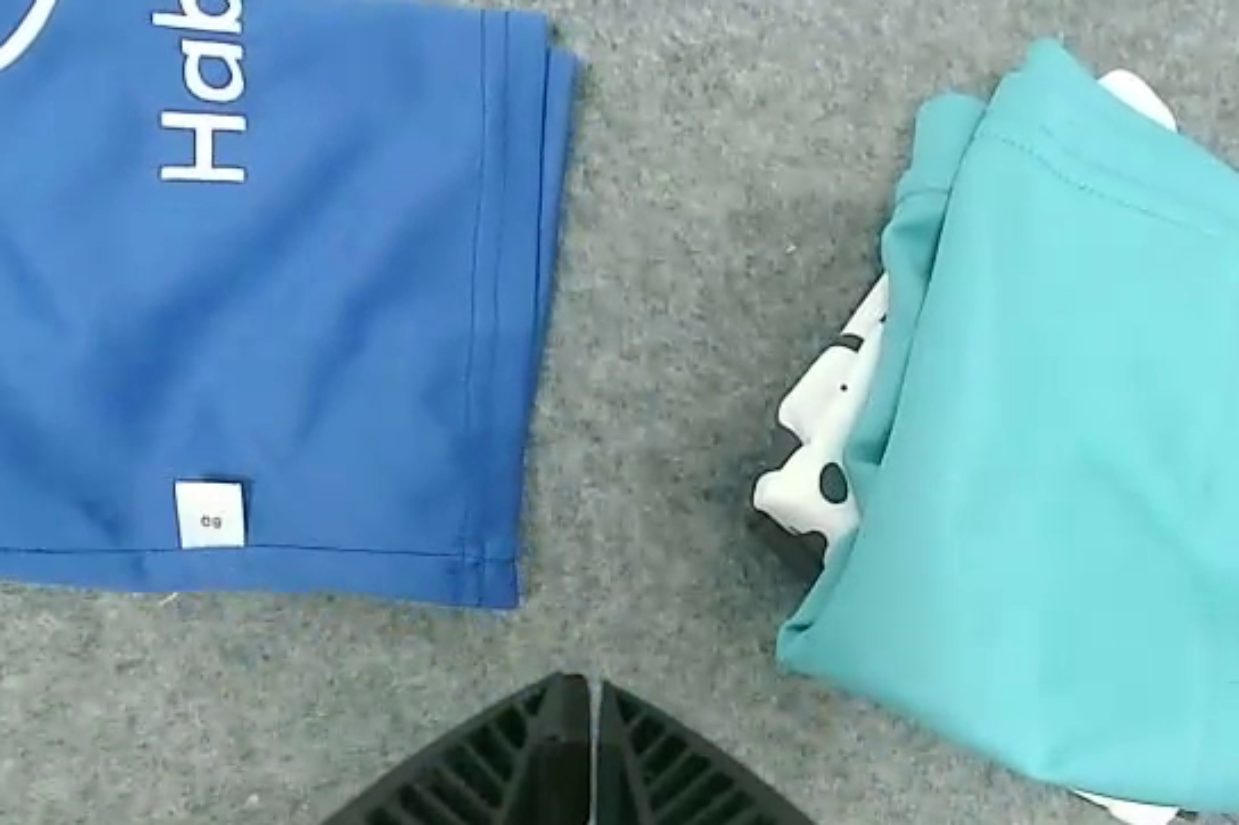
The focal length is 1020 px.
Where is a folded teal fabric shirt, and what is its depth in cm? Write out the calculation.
Location: (1119, 445)
Edges: (1051, 783), (1213, 158)
Size in the image = √((1213 − 1051)² + (783 − 158)²) = 646 px
True size ≈ 16.1 cm
Distance from the camera = focal length × true size / size in the image = 1020 × 16.1 / 646 = 25.4 cm
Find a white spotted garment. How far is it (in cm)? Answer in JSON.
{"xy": [830, 436], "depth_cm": 25.4}
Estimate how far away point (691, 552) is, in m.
0.28
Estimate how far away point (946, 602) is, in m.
0.24
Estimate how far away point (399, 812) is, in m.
0.10
